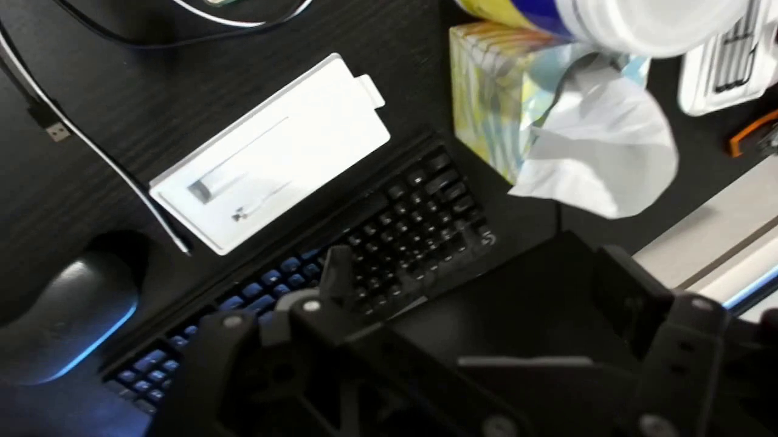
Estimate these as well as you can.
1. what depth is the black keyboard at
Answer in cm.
Looks like 47.0 centimeters.
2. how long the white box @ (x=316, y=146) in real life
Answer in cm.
My estimate is 21.6 centimeters.
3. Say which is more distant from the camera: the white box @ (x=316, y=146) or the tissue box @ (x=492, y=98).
The white box is the farther one.
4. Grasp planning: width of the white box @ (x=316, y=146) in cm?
It measures about 9.8 centimeters.
